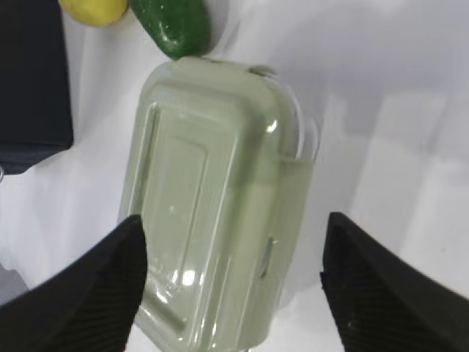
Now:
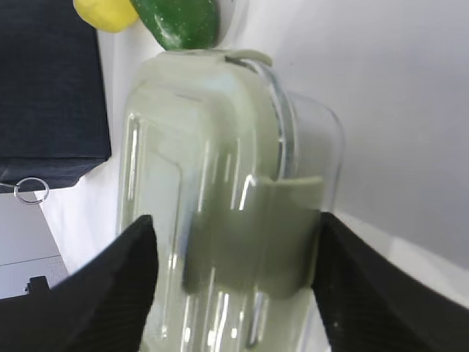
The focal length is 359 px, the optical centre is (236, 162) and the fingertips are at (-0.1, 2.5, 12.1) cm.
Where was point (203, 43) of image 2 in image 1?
[199, 50]
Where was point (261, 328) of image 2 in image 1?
[270, 262]
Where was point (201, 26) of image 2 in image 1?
[202, 36]
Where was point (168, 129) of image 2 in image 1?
[193, 119]
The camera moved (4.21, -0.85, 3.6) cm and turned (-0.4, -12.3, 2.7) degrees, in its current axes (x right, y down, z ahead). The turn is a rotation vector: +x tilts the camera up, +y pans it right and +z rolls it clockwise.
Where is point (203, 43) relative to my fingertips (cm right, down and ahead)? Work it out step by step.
Same point in image 1: (199, 50)
Lens distortion: small
Corrected for the turn = (199, 50) rotated by (0.4, 12.3, -2.7) degrees = (271, 47)
Parallax in x = 271 - 203 = 68 px
Pixels from centre = 271 - 236 = 35 px
Depth = (focal length · move right - pixels from centre · move ahead) / parallax = (359 · 4.21 - 35 · 3.6) / 68 = (1511.39 - 126) / 68 = 1385.39 / 68 = 20.4 cm
Right of the camera = (x - centre x) · depth / focal length = (203 - 236) · 20.4 / 359 = -1.9 cm
Down from the camera = (y - centre y) · depth / focal length = (43 - 162) · 20.4 / 359 = -6.8 cm
From the fingertips = (right, down, depth) - fingertips = (-1.9, -6.8, 20.4) - (-0.1, 2.5, 12.1) = (-1.8, -9.3, 8.3) cm
Between the fingers? no
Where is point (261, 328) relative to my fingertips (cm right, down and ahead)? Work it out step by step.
Same point in image 1: (270, 262)
Lens distortion: small
Corrected for the turn = (270, 262) rotated by (0.4, 12.3, -2.7) degrees = (355, 260)
Parallax in x = 355 - 261 = 94 px
Pixels from centre = 355 - 236 = 119 px
Depth = (focal length · move right - pixels from centre · move ahead) / parallax = (359 · 4.21 - 119 · 3.6) / 94 = (1511.39 - 428.4) / 94 = 1082.99 / 94 = 11.5 cm
Right of the camera = (x - centre x) · depth / focal length = (261 - 236) · 11.5 / 359 = 0.8 cm
Down from the camera = (y - centre y) · depth / focal length = (328 - 162) · 11.5 / 359 = 5.3 cm
From the fingertips = (right, down, depth) - fingertips = (0.8, 5.3, 11.5) - (-0.1, 2.5, 12.1) = (0.9, 2.8, -0.6) cm
Between the fingers? no
